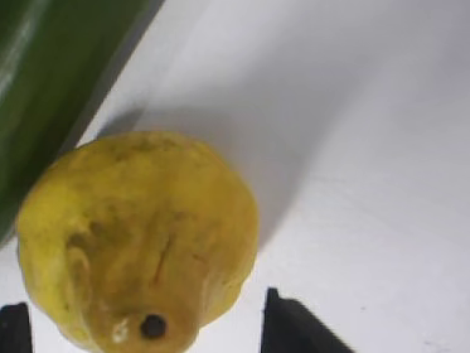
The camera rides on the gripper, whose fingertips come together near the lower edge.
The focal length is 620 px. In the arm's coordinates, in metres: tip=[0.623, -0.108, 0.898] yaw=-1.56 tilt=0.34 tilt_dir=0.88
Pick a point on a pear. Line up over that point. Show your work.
Pear: at (140, 245)
Spot straight below the gripper: (163, 309)
Error right in the picture ~ -0.009 m
Error up in the picture ~ 0.011 m
Picture right, in the arm's axes = (cos(yaw), sin(yaw)) = (cos(-1.56), sin(-1.56)) = (0.011, -1.000)
Picture up, in the arm's axes = (-sin(yaw), cos(yaw)) = (1.000, 0.011)
Move = error right * picture right + error up * picture up = -0.009 * (0.011, -1.000) + 0.011 * (1.000, 0.011) = (0.011, 0.009) m
Goal = tip + move = (0.623, -0.108) + (0.011, 0.009) = (0.634, -0.099) m
Distance to move = sqrt(0.011**2 + 0.009**2) = 0.014 m
Lined up already (within 0.02 m)? 0.014 < 0.02, so yes
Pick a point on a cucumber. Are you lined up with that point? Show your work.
Cucumber: at (18, 93)
Spot straight below the gripper: (163, 309)
Error right in the picture ~ -0.056 m
Error up in the picture ~ 0.046 m
Picture right, in the arm's axes = (cos(yaw), sin(yaw)) = (cos(-1.56), sin(-1.56)) = (0.011, -1.000)
Picture up, in the arm's axes = (-sin(yaw), cos(yaw)) = (1.000, 0.011)
Move = error right * picture right + error up * picture up = -0.056 * (0.011, -1.000) + 0.046 * (1.000, 0.011) = (0.045, 0.057) m
Goal = tip + move = (0.623, -0.108) + (0.045, 0.057) = (0.668, -0.051) m
Distance to move = sqrt(0.045**2 + 0.057**2) = 0.073 m
Lined up (within 0.02 m)? 0.073 >= 0.02, so no
